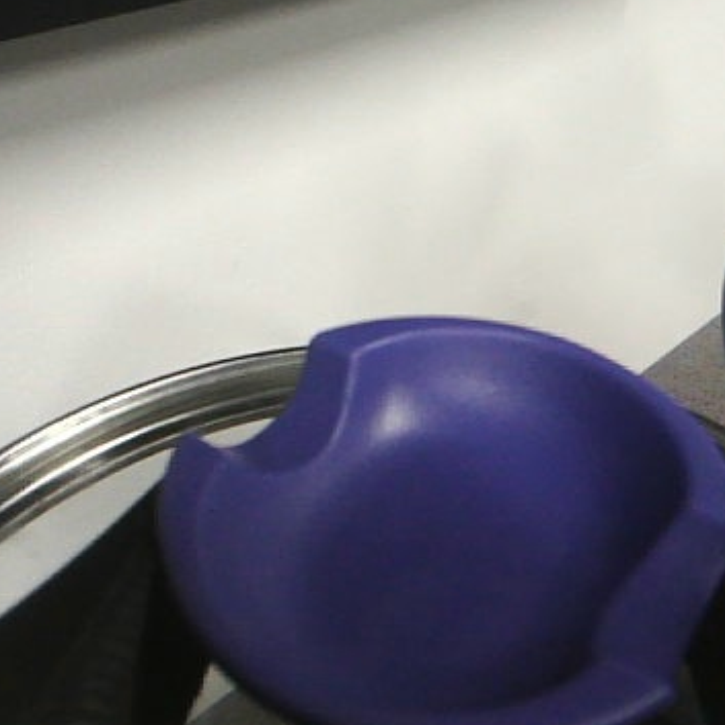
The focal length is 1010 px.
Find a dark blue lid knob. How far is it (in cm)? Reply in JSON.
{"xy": [450, 530], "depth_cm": 10.6}
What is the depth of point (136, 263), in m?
0.34
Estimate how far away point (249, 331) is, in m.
0.39
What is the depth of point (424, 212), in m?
0.44
